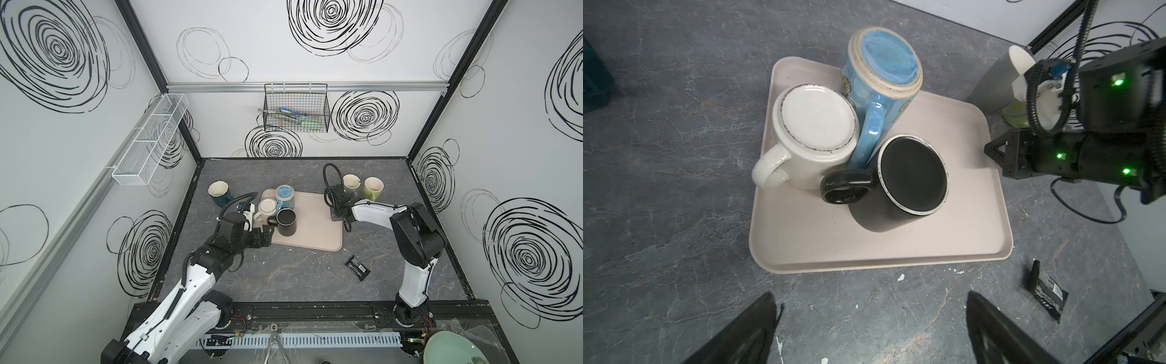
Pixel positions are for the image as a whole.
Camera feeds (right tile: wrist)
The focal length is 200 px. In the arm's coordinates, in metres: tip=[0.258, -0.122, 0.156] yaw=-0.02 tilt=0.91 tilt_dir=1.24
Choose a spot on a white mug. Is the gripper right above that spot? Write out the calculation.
White mug: pixel (816, 126)
Spot straight below the gripper: (819, 285)
Error right in the image ≈ -0.028 m
Error up in the image ≈ 0.131 m
Image right, in the arm's axes = (cos(yaw), sin(yaw)) = (cos(-0.02), sin(-0.02)) = (1.000, -0.020)
Image up, in the arm's axes = (-sin(yaw), cos(yaw)) = (0.020, 1.000)
Move = error right * image right + error up * image up = -0.028 * (1.000, -0.020) + 0.131 * (0.020, 1.000) = (-0.025, 0.132) m
Target = tip + move = (0.258, -0.122) + (-0.025, 0.132) = (0.233, 0.010) m
Length of the move = sqrt((-0.025)^2 + 0.132^2) = 0.134 m
Lined up (within 0.02 m)? 0.134 >= 0.02, so no
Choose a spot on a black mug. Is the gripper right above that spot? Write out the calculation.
Black mug: pixel (911, 175)
Spot straight below the gripper: (819, 285)
Error right in the image ≈ 0.063 m
Error up in the image ≈ 0.093 m
Image right, in the arm's axes = (cos(yaw), sin(yaw)) = (cos(-0.02), sin(-0.02)) = (1.000, -0.020)
Image up, in the arm's axes = (-sin(yaw), cos(yaw)) = (0.020, 1.000)
Move = error right * image right + error up * image up = 0.063 * (1.000, -0.020) + 0.093 * (0.020, 1.000) = (0.065, 0.092) m
Target = tip + move = (0.258, -0.122) + (0.065, 0.092) = (0.323, -0.030) m
Length of the move = sqrt(0.065^2 + 0.092^2) = 0.113 m
Lined up (within 0.02 m)? 0.113 >= 0.02, so no
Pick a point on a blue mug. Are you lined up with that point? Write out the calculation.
Blue mug: pixel (883, 82)
Spot straight below the gripper: (819, 285)
Error right in the image ≈ 0.026 m
Error up in the image ≈ 0.171 m
Image right, in the arm's axes = (cos(yaw), sin(yaw)) = (cos(-0.02), sin(-0.02)) = (1.000, -0.020)
Image up, in the arm's axes = (-sin(yaw), cos(yaw)) = (0.020, 1.000)
Move = error right * image right + error up * image up = 0.026 * (1.000, -0.020) + 0.171 * (0.020, 1.000) = (0.029, 0.170) m
Target = tip + move = (0.258, -0.122) + (0.029, 0.170) = (0.287, 0.048) m
Length of the move = sqrt(0.029^2 + 0.170^2) = 0.172 m
Lined up (within 0.02 m)? 0.172 >= 0.02, so no
